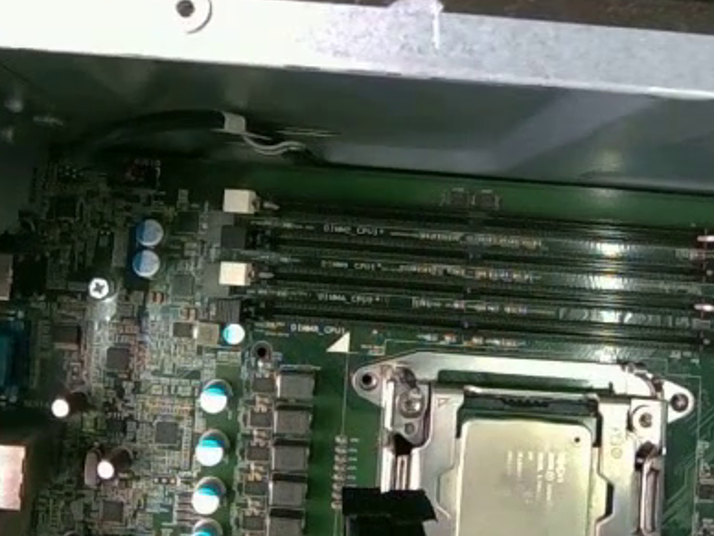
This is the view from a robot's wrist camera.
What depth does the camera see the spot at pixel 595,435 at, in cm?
The camera is 21.8 cm from the spot at pixel 595,435.
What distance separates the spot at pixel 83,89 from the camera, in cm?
Approximately 14.3 cm.
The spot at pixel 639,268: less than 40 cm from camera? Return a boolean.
true
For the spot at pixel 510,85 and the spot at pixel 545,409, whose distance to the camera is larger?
The spot at pixel 545,409 is the farther one.
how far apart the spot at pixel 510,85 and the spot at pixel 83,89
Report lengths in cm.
About 10.2 cm, straight-line.
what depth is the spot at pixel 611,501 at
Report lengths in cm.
21.8 cm or so.
